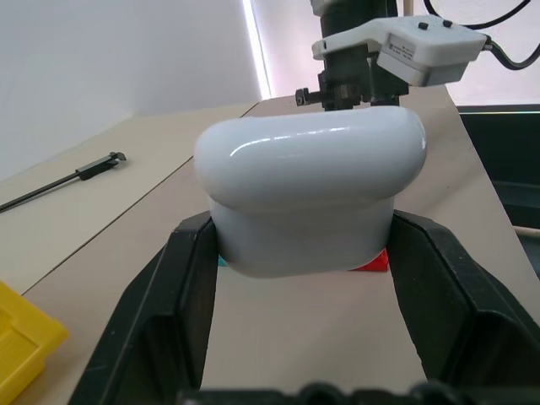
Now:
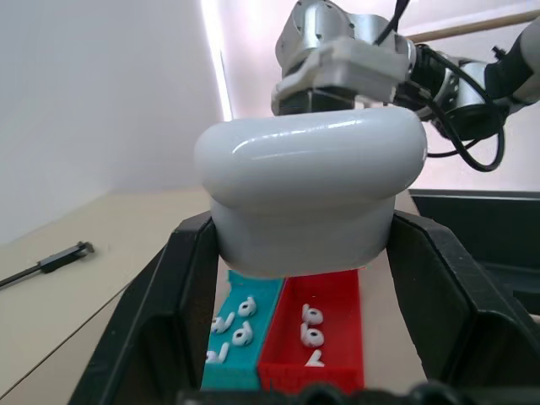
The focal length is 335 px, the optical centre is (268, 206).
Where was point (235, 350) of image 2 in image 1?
hidden
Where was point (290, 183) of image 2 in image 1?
moved
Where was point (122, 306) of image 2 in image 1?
on the gripper
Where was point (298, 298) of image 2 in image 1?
hidden
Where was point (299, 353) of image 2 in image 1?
hidden
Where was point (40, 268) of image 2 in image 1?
[78, 175]
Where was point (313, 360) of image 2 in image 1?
hidden
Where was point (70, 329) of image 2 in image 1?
[106, 221]
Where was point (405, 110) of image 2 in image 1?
on the gripper
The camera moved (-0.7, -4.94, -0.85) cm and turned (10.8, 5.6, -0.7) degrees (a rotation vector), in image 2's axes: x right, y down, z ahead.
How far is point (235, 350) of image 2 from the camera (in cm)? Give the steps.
Same point in image 1: hidden, so can't triangulate
Depth by eye: about 28.8 cm
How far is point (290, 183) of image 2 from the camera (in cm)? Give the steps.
Same point in image 1: it moved, so can't triangulate
Depth by eye: about 7.4 cm
